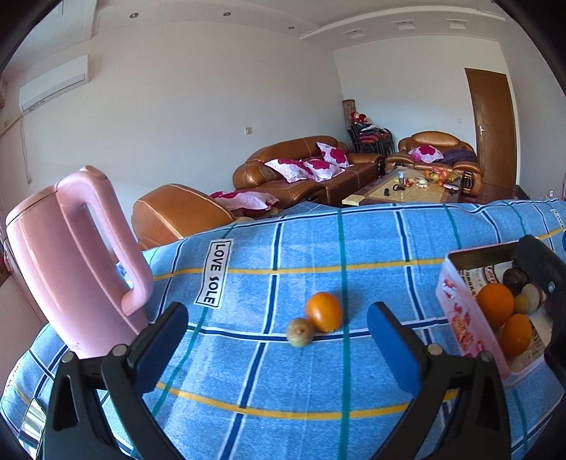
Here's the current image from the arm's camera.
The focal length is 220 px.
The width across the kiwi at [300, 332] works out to 25 millimetres.
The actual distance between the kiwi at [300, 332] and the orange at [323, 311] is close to 29 millimetres.
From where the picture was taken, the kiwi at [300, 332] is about 176 millimetres away.
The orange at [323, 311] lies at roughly 186 millimetres from the camera.
